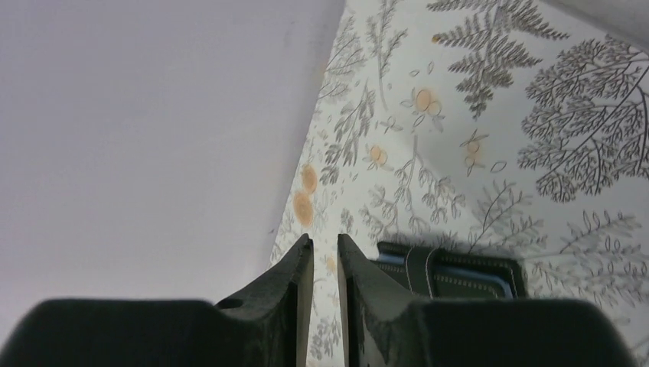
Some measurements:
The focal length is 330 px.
(1) Figure out whether the wallet lies left or right of the hand.
Solution: Right
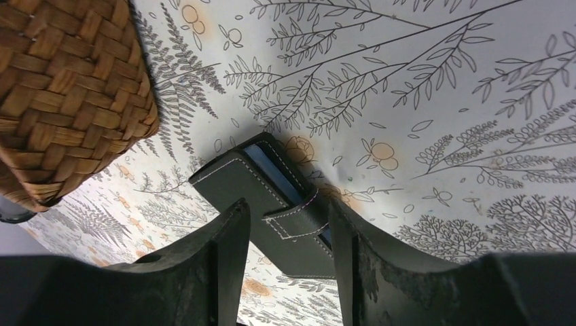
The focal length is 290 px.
(2) Figure out whether the wallet lies left or right of the hand.
Solution: Left
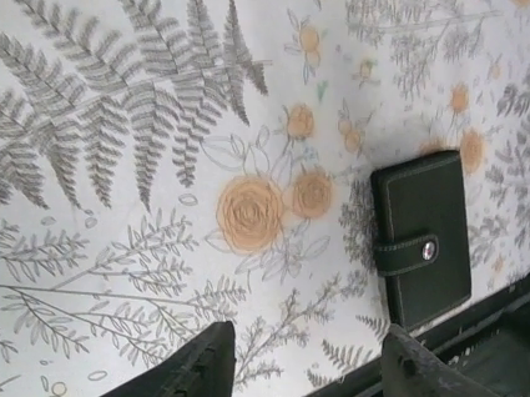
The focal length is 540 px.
(3) Figure out whether the wallet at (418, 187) lies left or right of the hand.
Solution: Right
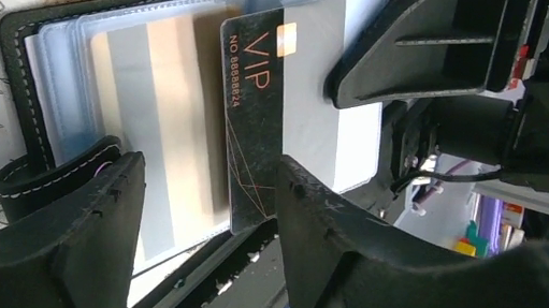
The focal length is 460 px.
(4) Figure out whether the wallet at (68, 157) lies left or right of the hand.
Solution: Left
